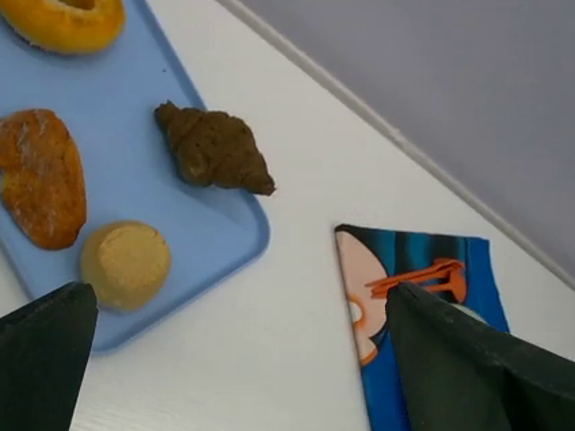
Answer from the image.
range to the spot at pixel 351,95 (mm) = 674
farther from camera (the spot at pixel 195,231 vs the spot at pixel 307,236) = spot at pixel 307,236
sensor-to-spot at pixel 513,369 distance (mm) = 82
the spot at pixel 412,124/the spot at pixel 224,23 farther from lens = spot at pixel 412,124
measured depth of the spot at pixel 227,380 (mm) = 424
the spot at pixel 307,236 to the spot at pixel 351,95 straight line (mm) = 228
